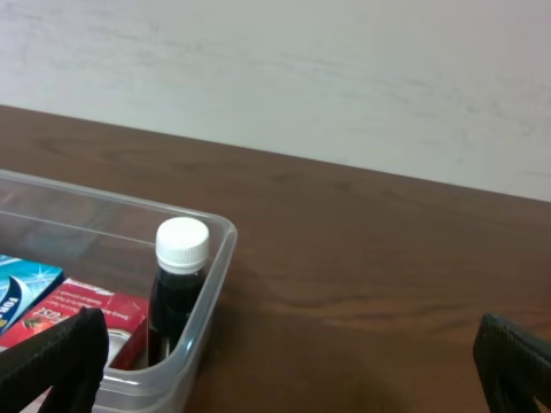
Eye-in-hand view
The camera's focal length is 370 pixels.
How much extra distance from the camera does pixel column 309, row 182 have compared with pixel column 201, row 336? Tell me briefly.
Roughly 36.5 cm farther from the camera.
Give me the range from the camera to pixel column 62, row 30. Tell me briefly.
Looks like 53.9 cm.
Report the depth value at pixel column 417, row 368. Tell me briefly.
Depth: 29.4 cm.
